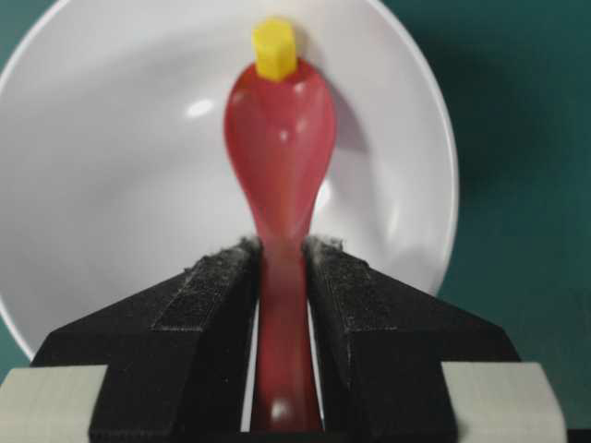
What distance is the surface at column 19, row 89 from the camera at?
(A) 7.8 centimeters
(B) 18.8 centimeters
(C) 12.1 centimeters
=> B
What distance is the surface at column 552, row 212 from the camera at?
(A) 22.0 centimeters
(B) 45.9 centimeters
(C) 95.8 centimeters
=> A
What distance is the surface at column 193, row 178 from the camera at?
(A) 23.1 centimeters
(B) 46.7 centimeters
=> A
